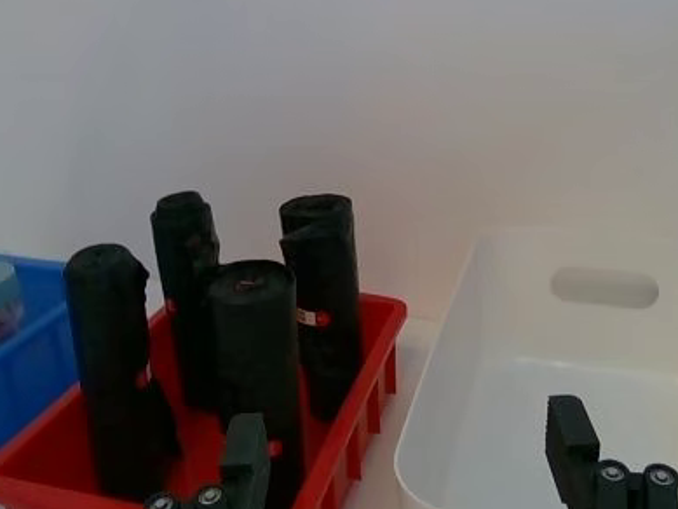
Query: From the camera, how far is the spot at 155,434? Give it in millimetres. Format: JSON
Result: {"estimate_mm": 425}
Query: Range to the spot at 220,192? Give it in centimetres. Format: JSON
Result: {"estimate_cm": 64.4}
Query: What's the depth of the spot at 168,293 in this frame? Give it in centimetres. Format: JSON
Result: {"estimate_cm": 47.9}
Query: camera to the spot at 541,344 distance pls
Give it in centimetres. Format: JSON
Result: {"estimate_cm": 53.8}
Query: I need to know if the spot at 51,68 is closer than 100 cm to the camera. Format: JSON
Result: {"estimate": true}
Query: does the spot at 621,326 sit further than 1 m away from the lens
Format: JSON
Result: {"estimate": false}
